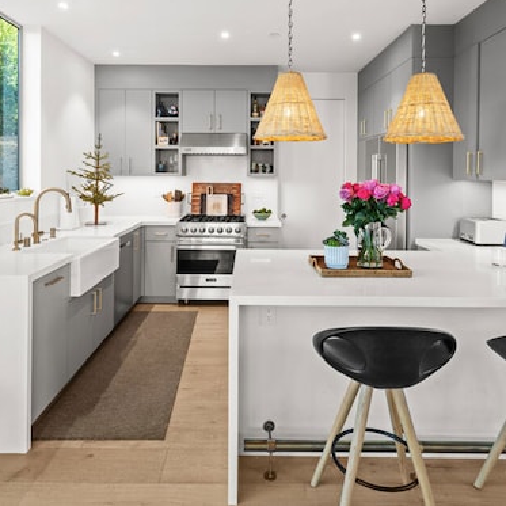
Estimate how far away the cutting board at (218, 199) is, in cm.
605.5
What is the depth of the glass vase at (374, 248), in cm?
266.4
